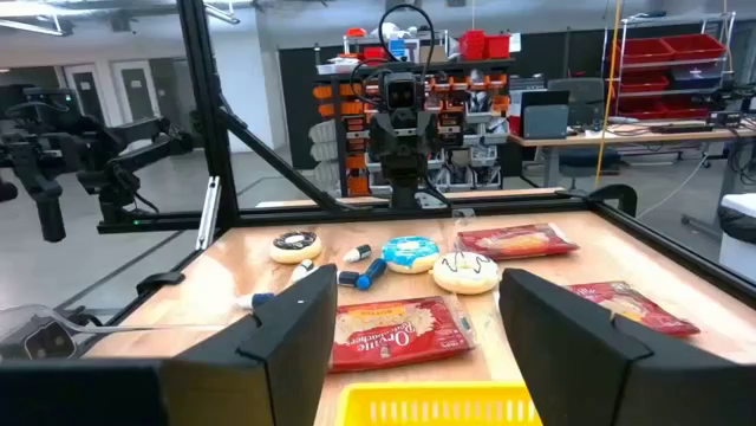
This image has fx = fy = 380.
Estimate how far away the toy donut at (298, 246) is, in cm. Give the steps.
Real size ≈ 7.9 cm
Edge pixels: (271, 247), (321, 247)
Size in the image = 321 - 271 = 50 px
Distance = focal length * real size / size in the image = 380 * 7.9 / 50 = 60.0 cm
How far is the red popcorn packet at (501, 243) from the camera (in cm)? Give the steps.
Real size ≈ 17.5 cm
Edge pixels: (456, 248), (565, 237)
Size in the image = sqrt((565 - 456)^2 + (248 - 237)^2) = 110 px
Distance = focal length * real size / size in the image = 380 * 17.5 / 110 = 60.5 cm
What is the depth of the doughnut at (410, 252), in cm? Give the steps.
Real size ≈ 7.9 cm
Edge pixels: (383, 255), (438, 255)
Size in the image = 438 - 383 = 55 px
Distance = focal length * real size / size in the image = 380 * 7.9 / 55 = 54.6 cm
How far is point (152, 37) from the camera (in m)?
3.906
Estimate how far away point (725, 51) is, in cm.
350.9
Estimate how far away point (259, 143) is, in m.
0.728
